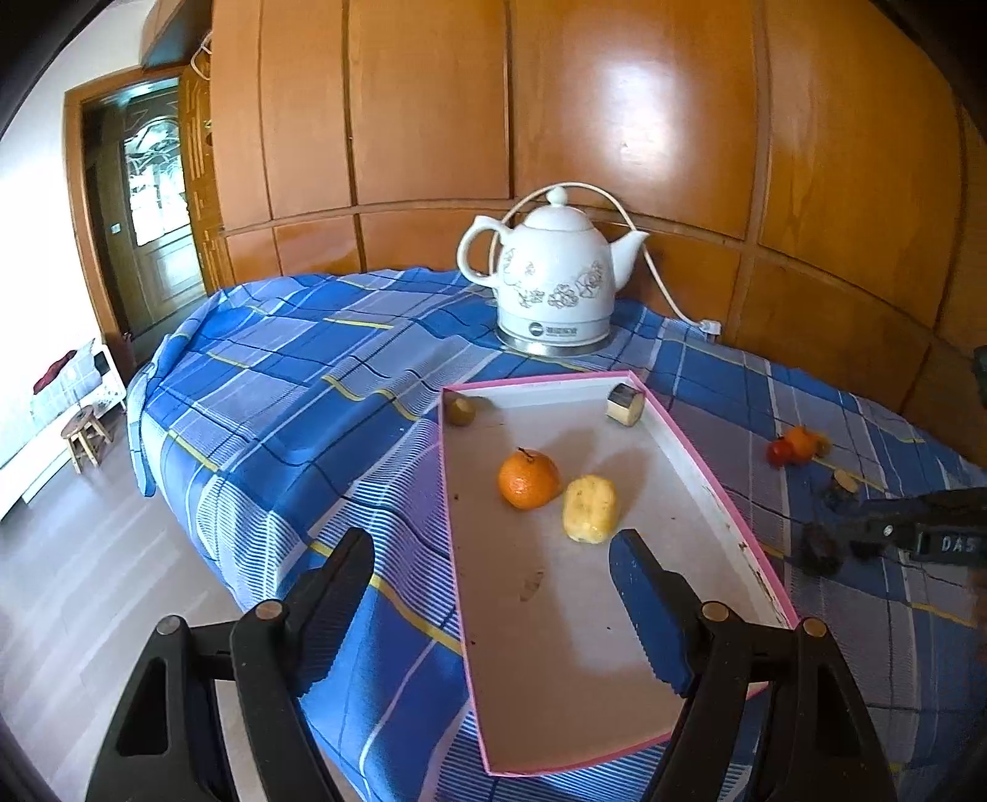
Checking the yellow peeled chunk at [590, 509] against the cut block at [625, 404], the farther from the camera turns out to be the cut block.
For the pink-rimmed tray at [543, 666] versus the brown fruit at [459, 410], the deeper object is the brown fruit.
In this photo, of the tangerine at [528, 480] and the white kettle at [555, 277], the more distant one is the white kettle.
